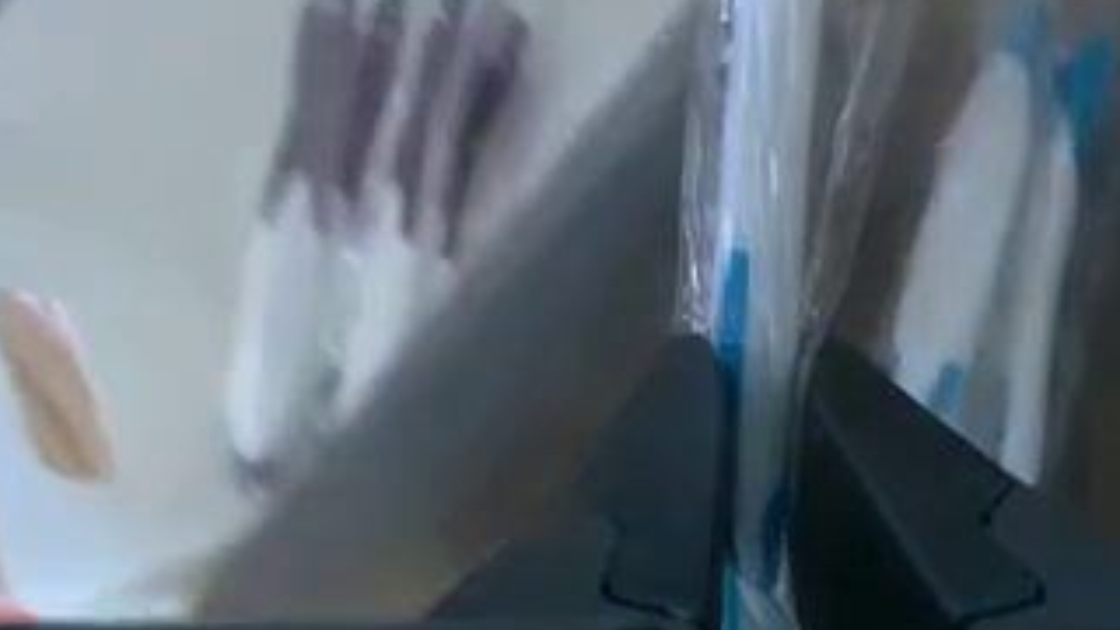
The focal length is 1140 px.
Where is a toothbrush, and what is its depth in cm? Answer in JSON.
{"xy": [278, 369], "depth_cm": 23.7}
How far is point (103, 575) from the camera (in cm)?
21.1
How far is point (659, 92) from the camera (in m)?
0.186
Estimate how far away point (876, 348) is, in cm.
18.3
